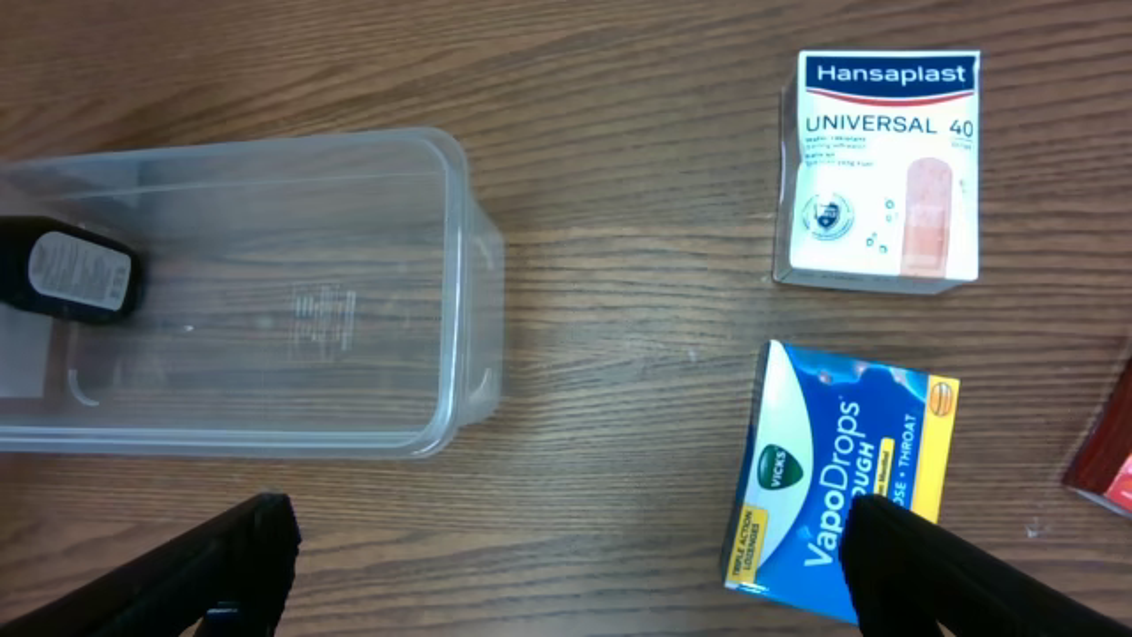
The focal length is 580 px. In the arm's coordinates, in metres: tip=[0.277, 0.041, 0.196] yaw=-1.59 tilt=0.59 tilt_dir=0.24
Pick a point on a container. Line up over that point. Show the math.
Container: at (308, 342)
Going straight down, the gripper lands at: (628, 438)
Offset right in the image ≈ -0.189 m
Offset up in the image ≈ 0.051 m
Image right, in the arm's axes = (cos(yaw), sin(yaw)) = (cos(-1.59), sin(-1.59)) = (-0.019, -1.000)
Image up, in the arm's axes = (-sin(yaw), cos(yaw)) = (1.000, -0.019)
Move = offset right · image right + offset up · image up = -0.189 · (-0.019, -1.000) + 0.051 · (1.000, -0.019) = (0.055, 0.188) m
Goal = tip + move = (0.277, 0.041) + (0.055, 0.188) = (0.332, 0.229) m
Distance to move = √(0.055² + 0.188²) = 0.196 m
Already lined up (within 0.02 m)? 0.196 ≥ 0.02, so no
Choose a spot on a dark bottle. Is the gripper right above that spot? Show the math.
Dark bottle: at (68, 268)
Going straight down, the gripper lands at: (628, 438)
Offset right in the image ≈ -0.311 m
Offset up in the image ≈ 0.089 m
Image right, in the arm's axes = (cos(yaw), sin(yaw)) = (cos(-1.59), sin(-1.59)) = (-0.019, -1.000)
Image up, in the arm's axes = (-sin(yaw), cos(yaw)) = (1.000, -0.019)
Move = offset right · image right + offset up · image up = -0.311 · (-0.019, -1.000) + 0.089 · (1.000, -0.019) = (0.095, 0.309) m
Goal = tip + move = (0.277, 0.041) + (0.095, 0.309) = (0.372, 0.350) m
Distance to move = √(0.095² + 0.309²) = 0.323 m
Lined up (within 0.02 m)? 0.323 ≥ 0.02, so no
